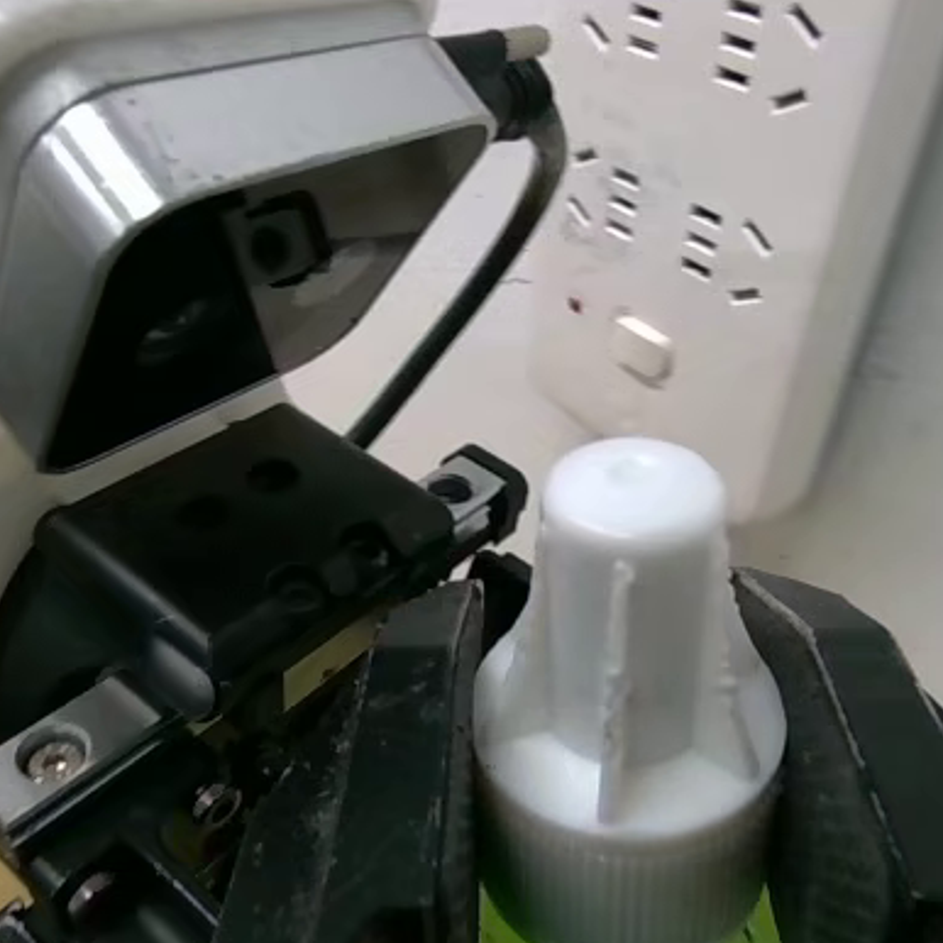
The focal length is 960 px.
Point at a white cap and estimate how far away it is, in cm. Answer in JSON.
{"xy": [631, 724], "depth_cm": 7.1}
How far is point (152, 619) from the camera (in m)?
0.107
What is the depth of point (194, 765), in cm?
10.5
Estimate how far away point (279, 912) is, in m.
0.059
